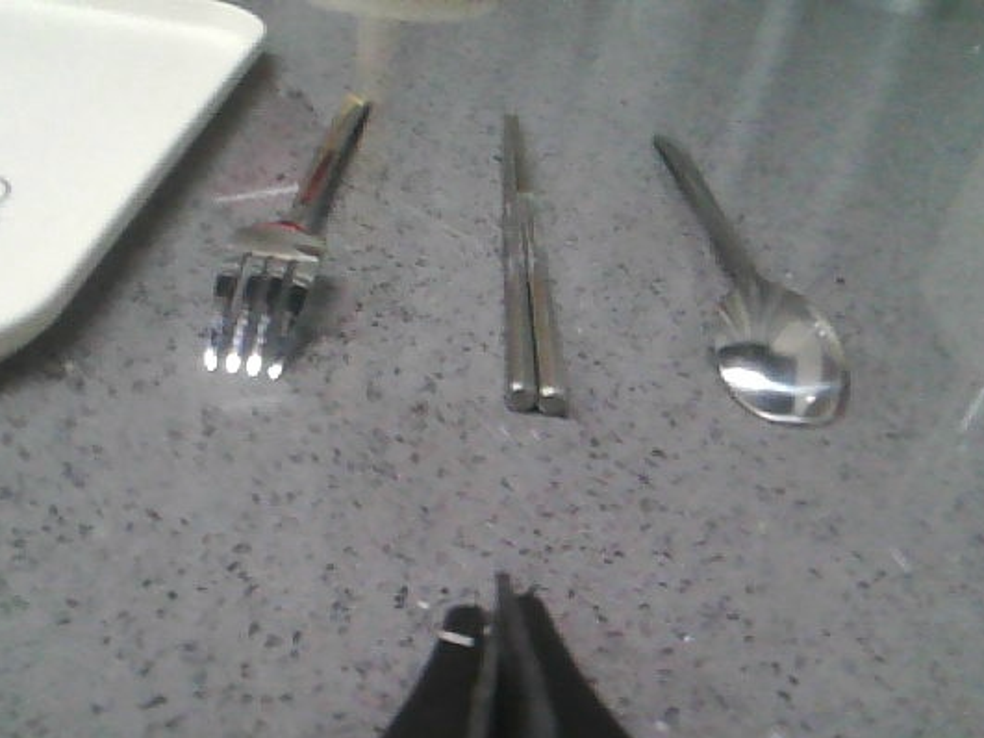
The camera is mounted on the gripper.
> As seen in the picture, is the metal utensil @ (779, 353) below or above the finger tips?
The metal utensil @ (779, 353) appears above the finger tips in the picture.
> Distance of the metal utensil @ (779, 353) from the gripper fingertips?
The Euclidean distance from the gripper fingertips to the metal utensil @ (779, 353) is 6.4 in.
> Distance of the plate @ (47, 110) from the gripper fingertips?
The Euclidean distance from the gripper fingertips to the plate @ (47, 110) is 10.7 in.
